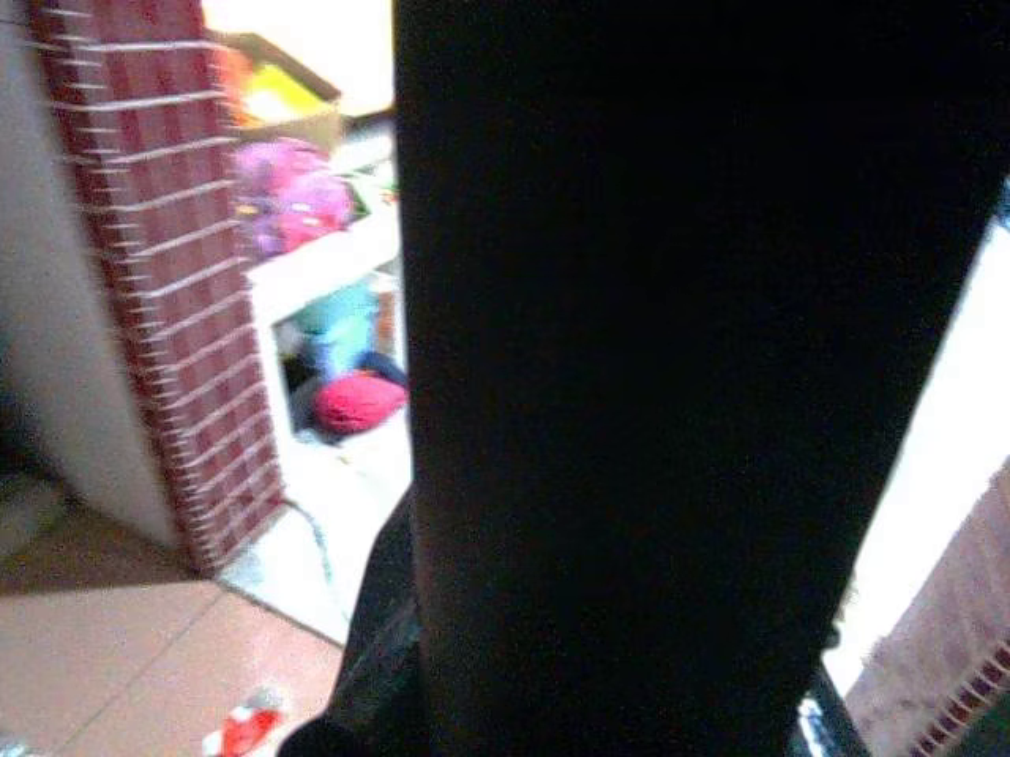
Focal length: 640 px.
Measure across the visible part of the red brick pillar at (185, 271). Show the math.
True span ≈ 15.6 cm
Edge pixels: (106, 291), (241, 257)
Span in the image = √((241 − 106)² + (291 − 257)²) = 139 px
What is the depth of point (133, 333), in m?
0.704
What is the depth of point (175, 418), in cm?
77.6
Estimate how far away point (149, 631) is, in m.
0.854
